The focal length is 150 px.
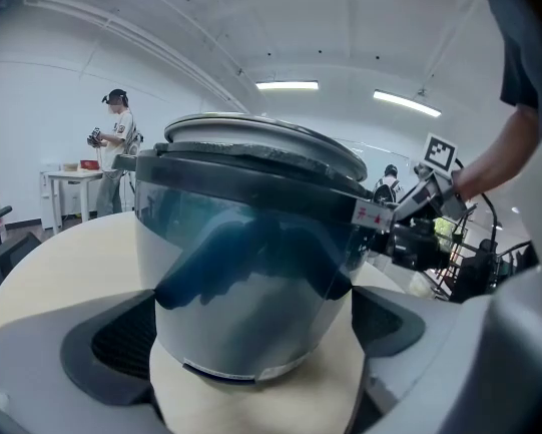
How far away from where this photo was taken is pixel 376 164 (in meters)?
3.032

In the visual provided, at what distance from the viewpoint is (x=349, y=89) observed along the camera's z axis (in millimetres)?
2678

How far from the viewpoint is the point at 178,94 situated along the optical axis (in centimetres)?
222.1

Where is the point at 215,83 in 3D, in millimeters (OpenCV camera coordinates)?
(-1052, -2676, 2311)

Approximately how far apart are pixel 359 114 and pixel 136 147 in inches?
171.35

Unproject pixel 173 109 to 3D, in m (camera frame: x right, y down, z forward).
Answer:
(-1.885, -2.150, 2.271)

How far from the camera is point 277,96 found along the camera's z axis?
11.608 feet

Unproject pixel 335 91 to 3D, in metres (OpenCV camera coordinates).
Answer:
(1.583, -3.015, 2.903)

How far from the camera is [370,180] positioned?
10.328 feet

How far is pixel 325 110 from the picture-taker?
323.8cm

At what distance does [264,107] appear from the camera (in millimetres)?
3723

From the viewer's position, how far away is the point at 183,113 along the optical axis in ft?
8.229

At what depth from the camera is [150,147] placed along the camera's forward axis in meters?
2.151
